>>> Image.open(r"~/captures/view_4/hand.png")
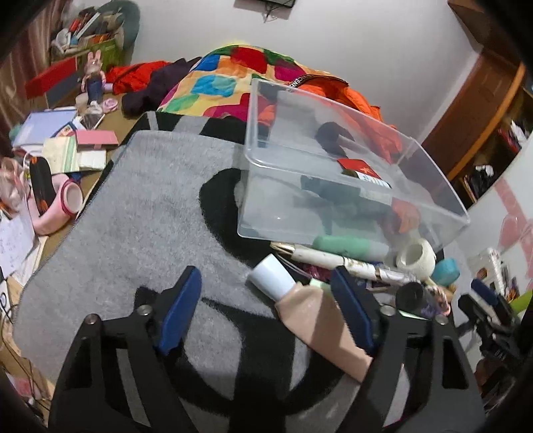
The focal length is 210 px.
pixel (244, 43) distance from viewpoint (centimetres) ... 117.3
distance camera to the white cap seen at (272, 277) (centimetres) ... 11.4
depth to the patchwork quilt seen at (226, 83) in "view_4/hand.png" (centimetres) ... 53.9
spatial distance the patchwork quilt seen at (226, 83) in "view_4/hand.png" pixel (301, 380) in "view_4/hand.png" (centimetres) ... 69.6
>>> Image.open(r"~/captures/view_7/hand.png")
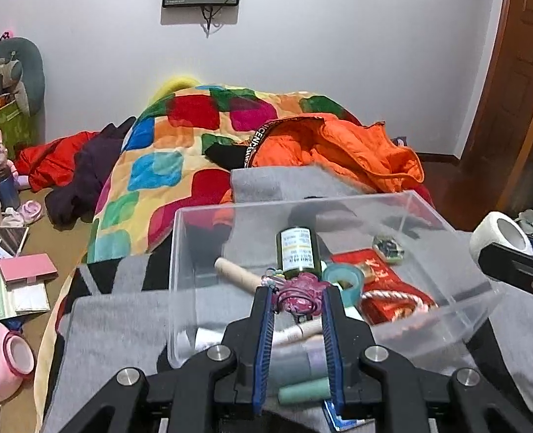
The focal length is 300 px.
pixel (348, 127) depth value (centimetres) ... 61.1
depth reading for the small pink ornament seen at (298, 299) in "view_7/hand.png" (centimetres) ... 12.6
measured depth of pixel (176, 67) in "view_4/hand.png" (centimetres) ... 66.8
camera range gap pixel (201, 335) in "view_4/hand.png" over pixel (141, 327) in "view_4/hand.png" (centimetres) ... 4.1
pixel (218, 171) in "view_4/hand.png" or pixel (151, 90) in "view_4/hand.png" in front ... pixel (218, 171) in "view_4/hand.png"
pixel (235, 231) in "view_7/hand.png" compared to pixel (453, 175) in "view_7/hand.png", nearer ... pixel (235, 231) in "view_7/hand.png"
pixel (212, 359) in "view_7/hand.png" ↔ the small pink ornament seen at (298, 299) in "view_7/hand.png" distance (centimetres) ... 5.7
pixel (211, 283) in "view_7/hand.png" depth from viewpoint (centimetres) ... 29.8
